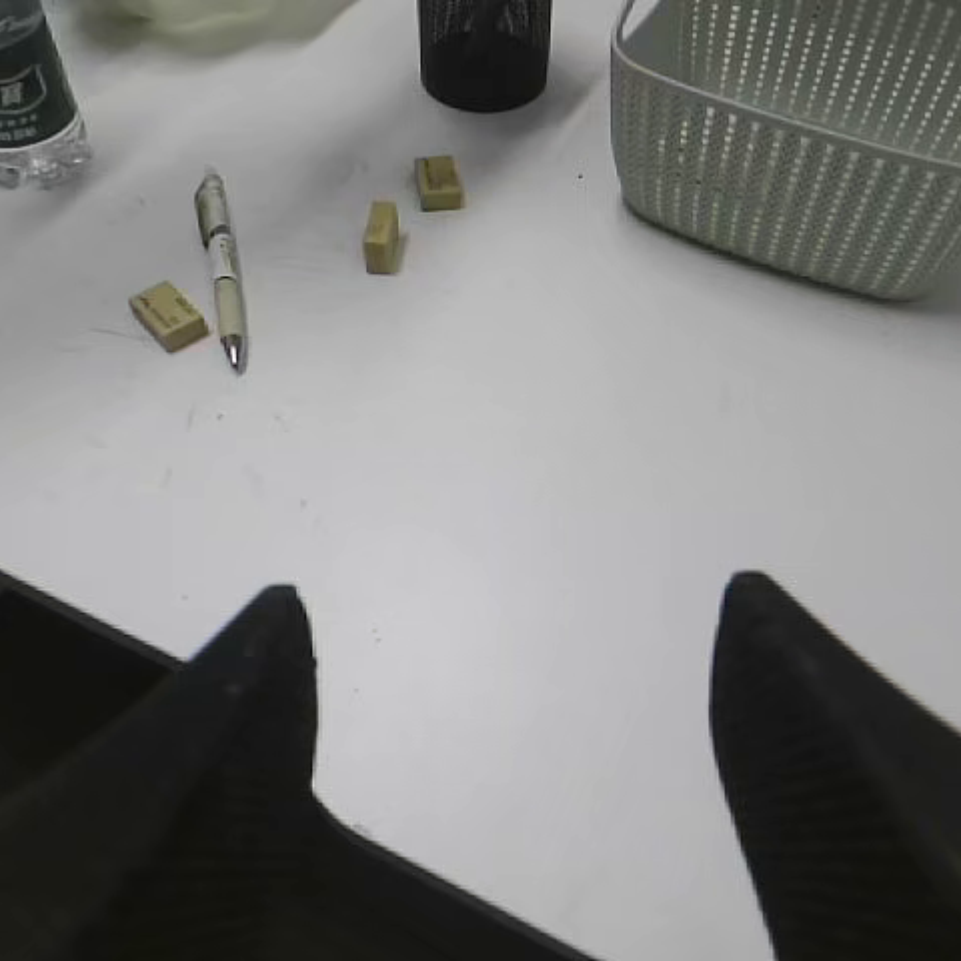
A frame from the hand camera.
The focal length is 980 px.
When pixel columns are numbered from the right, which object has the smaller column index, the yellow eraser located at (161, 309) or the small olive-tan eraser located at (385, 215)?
the small olive-tan eraser
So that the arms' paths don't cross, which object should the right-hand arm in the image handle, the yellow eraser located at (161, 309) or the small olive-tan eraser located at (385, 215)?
the small olive-tan eraser
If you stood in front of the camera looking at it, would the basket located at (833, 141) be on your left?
yes
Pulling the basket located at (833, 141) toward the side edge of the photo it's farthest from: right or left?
left
